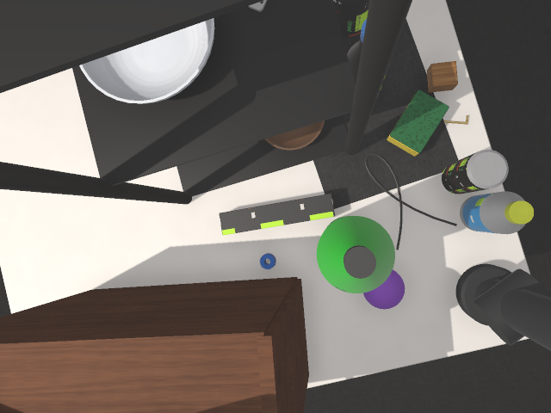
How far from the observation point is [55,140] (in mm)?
762

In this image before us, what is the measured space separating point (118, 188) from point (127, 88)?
11.6 cm

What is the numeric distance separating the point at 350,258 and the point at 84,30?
0.908 feet

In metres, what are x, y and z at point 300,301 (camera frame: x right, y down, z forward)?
(0.039, 0.152, 0.633)

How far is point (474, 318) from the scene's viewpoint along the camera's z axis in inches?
24.16

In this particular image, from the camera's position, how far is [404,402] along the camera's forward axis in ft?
4.725

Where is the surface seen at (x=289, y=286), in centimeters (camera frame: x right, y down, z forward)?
(2.2, 12.0, 59.9)

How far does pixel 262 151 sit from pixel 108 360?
0.421m

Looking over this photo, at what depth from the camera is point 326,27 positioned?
1.406 ft

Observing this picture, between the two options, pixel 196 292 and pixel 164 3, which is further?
pixel 196 292

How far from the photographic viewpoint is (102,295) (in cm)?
65.9

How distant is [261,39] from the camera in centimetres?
43.9

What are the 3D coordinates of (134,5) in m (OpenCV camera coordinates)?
(-0.065, -0.093, 0.185)

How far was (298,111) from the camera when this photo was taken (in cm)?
43.1

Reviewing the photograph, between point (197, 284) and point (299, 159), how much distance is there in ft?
0.924

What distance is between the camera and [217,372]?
1.199 ft

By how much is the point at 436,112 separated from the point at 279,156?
0.867 feet

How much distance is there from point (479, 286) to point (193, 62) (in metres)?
0.525

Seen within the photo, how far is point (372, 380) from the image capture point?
1.459 meters
